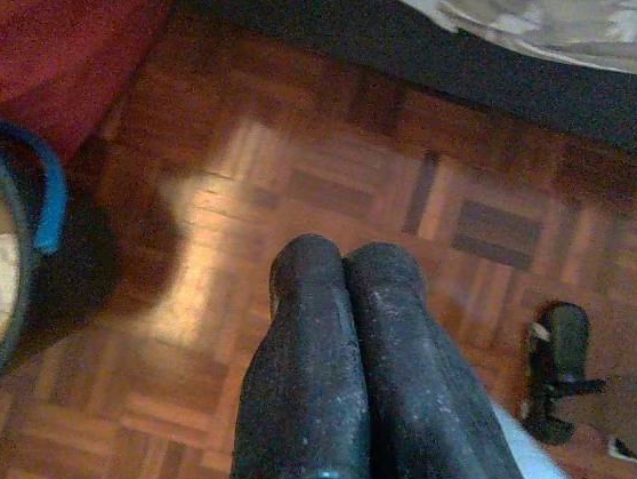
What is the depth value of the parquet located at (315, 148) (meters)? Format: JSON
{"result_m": 0.667}
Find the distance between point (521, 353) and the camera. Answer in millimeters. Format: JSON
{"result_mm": 686}
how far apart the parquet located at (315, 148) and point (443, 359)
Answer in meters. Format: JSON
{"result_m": 0.622}
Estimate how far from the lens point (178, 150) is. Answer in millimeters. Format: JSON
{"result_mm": 656}
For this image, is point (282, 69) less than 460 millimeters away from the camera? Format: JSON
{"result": false}
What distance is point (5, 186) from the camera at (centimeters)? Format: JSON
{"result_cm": 36.0}
